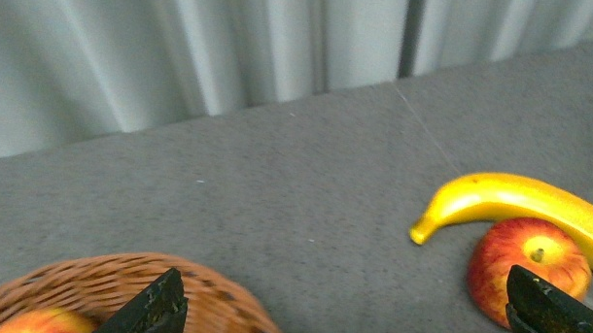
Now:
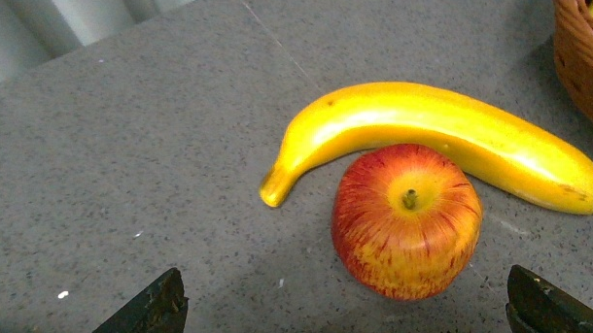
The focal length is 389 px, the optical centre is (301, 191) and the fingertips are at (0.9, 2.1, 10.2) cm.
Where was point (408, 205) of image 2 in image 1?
[536, 259]
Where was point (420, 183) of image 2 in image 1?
[548, 246]
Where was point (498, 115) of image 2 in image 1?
out of view
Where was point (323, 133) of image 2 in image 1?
[466, 200]
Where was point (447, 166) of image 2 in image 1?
[568, 239]
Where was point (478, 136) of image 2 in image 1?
[587, 228]
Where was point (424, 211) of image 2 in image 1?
[549, 264]
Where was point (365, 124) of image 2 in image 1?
[499, 201]
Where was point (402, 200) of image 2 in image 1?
[533, 254]
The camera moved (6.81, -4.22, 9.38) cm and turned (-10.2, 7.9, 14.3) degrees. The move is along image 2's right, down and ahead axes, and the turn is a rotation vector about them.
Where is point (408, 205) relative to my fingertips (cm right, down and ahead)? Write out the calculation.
In image 1: (536, 259)
Lens distortion: small
Corrected for the turn = (536, 259) rotated by (10.2, -7.9, -14.3) degrees = (468, 138)
Parallax in y = 138 - 205 = -67 px
Pixels from centre = 138 - 191 = -53 px
Depth = (focal length * move down - pixels from centre * move ahead) / parallax = (389 * (-4.22) - (-53) * 9.38) / (-67) = (-1641.58 - (-497.14)) / (-67) = -1144.44 / (-67) = 17.1 cm
Right of the camera = (x - centre x) * depth / focal length = (408 - 301) * 17.1 / 389 = 4.7 cm
Down from the camera = (y - centre y) * depth / focal length = (205 - 191) * 17.1 / 389 = 0.6 cm
From the fingertips = (right, down, depth) - fingertips = (4.7, 0.6, 17.1) - (0.9, 2.1, 10.2) = (3.8, -1.5, 6.9) cm
Is that point where the fingertips would close? no
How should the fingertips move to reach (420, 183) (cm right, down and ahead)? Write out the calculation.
In image 1: (548, 246)
Lens distortion: small
Corrected for the turn = (548, 246) rotated by (10.2, -7.9, -14.3) degrees = (477, 124)
Parallax in y = 124 - 183 = -59 px
Pixels from centre = 124 - 191 = -67 px
Depth = (focal length * move down - pixels from centre * move ahead) / parallax = (389 * (-4.22) - (-67) * 9.38) / (-59) = (-1641.58 - (-628.46)) / (-59) = -1013.12 / (-59) = 17.2 cm
Right of the camera = (x - centre x) * depth / focal length = (420 - 301) * 17.2 / 389 = 5.3 cm
Down from the camera = (y - centre y) * depth / focal length = (183 - 191) * 17.2 / 389 = -0.4 cm
From the fingertips = (right, down, depth) - fingertips = (5.3, -0.4, 17.2) - (0.9, 2.1, 10.2) = (4.4, -2.5, 7.0) cm
Is that point where the fingertips would close? no
